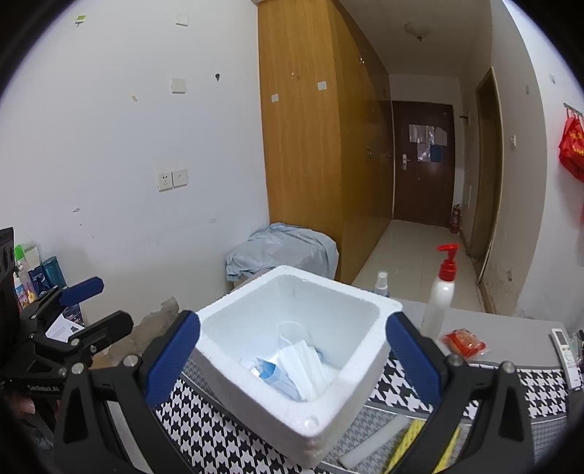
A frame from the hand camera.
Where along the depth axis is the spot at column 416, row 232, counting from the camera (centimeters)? 291.9 cm
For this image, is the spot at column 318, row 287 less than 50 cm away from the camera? yes
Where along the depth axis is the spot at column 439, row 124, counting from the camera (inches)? 99.6 in
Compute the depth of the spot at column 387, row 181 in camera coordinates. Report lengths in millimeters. 2819 mm
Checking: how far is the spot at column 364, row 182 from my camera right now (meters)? 1.752 m
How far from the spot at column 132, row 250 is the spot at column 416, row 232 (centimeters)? 330.6 cm
